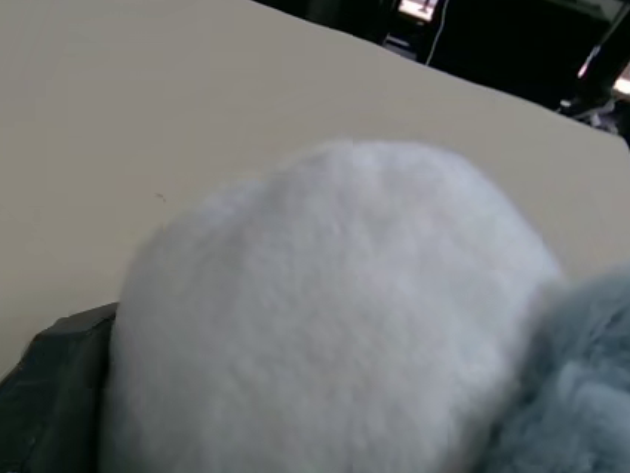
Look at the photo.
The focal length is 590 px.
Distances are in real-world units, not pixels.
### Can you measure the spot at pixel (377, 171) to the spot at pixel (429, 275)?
Somewhere around 1.6cm.

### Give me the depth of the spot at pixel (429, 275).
Its depth is about 7.4cm.

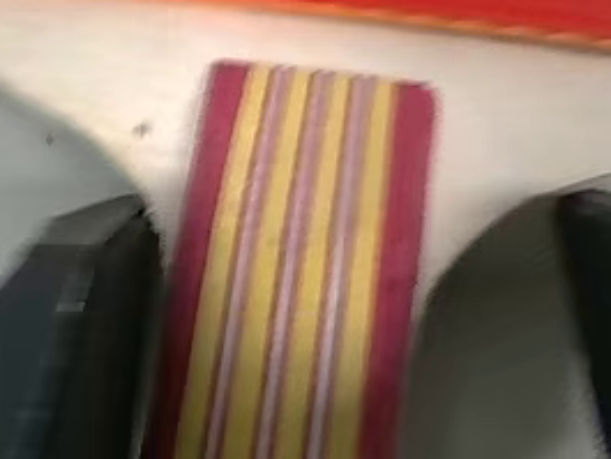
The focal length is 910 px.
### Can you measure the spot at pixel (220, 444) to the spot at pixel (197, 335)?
Somewhere around 1.0cm.

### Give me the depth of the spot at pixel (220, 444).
Its depth is about 8.4cm.

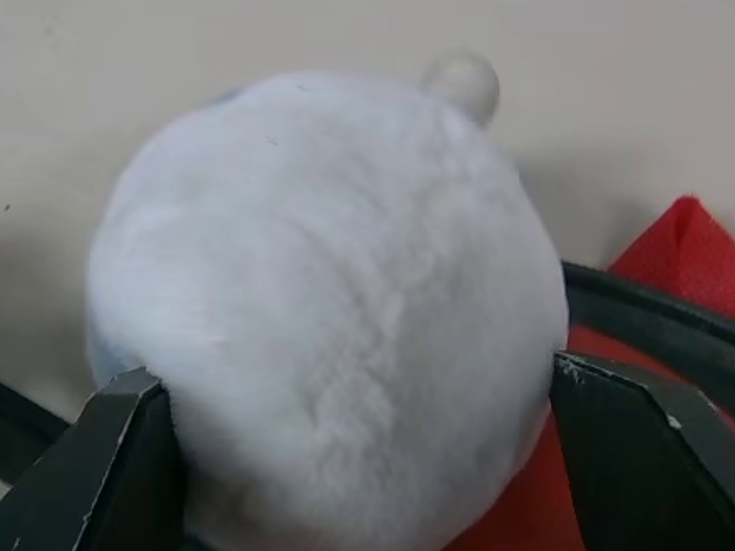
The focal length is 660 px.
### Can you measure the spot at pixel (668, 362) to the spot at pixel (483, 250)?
Somewhere around 6.7cm.

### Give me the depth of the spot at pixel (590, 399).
Its depth is about 8.9cm.

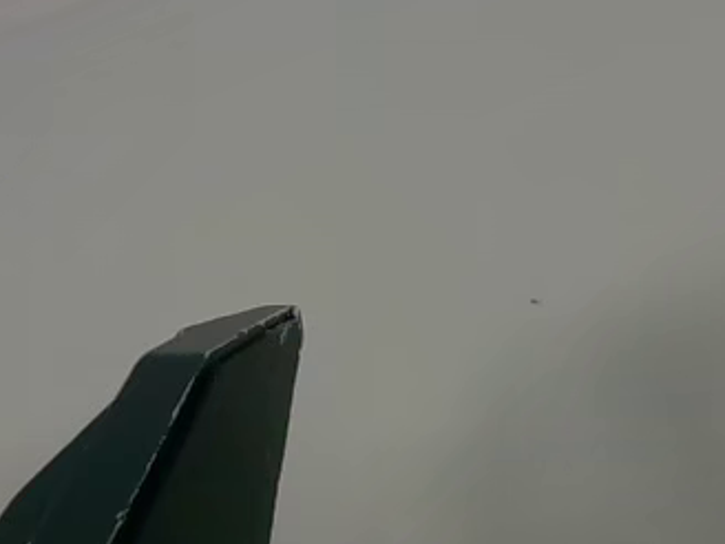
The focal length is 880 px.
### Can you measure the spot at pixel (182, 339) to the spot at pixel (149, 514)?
Somewhere around 2.5cm.

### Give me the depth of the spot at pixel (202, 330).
Its depth is about 9.4cm.

